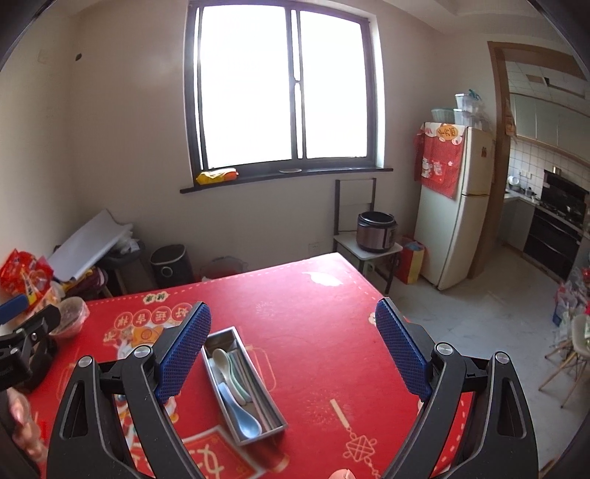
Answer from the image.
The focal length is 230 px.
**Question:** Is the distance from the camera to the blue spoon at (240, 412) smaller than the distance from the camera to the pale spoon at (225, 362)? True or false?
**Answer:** True.

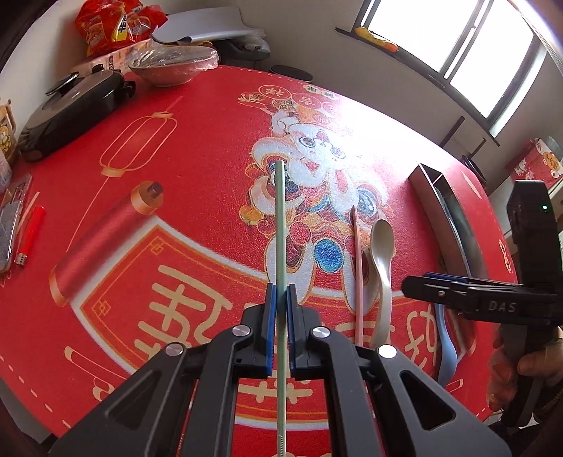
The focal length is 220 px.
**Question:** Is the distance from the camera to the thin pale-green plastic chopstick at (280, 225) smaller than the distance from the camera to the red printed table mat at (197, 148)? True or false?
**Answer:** True.

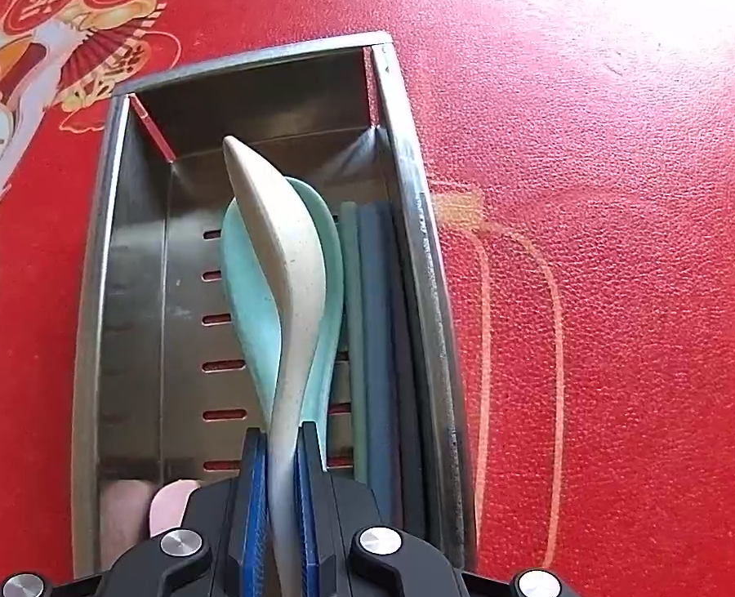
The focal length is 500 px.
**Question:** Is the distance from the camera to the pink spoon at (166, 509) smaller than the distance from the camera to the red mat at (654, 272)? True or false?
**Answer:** True.

